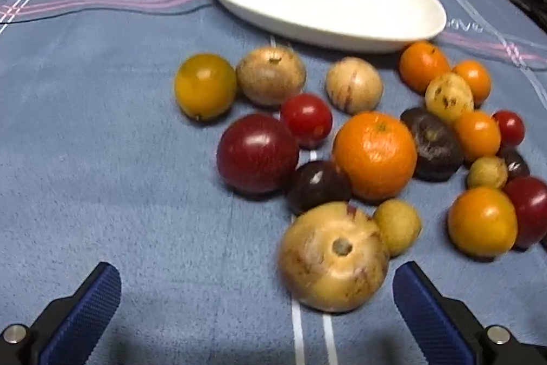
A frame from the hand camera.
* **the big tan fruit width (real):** 4.3 centimeters
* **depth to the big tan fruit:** 12.1 centimeters
